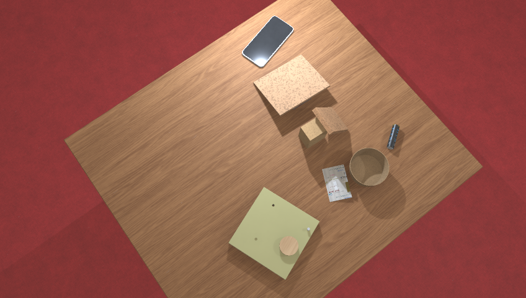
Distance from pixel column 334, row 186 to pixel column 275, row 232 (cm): 19.4
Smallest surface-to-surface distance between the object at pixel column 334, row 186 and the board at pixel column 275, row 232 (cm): 6.0
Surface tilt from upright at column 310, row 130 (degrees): 90
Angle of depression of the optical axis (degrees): 74
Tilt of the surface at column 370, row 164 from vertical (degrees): 90
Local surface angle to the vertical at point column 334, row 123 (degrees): 37
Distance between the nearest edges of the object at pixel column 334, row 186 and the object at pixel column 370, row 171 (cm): 1.0
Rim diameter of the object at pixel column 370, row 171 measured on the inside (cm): 9.5
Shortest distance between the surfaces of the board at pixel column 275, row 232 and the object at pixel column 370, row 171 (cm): 13.6
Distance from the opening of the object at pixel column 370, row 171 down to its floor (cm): 4.1
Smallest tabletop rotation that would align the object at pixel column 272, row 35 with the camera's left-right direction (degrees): 53
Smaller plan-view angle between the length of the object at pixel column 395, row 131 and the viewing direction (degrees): 18
